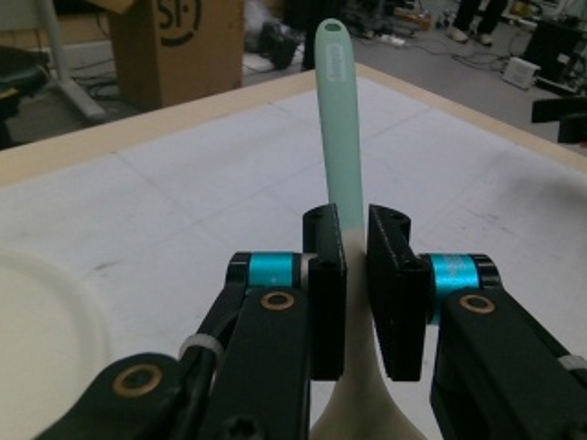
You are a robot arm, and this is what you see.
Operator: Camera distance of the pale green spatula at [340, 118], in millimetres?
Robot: 121 millimeters
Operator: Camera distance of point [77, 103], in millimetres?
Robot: 1658 millimeters
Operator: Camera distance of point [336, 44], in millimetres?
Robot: 131 millimeters
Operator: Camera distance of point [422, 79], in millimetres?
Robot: 2413 millimeters
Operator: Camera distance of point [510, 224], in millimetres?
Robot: 370 millimeters
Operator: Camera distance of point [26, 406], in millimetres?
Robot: 186 millimeters
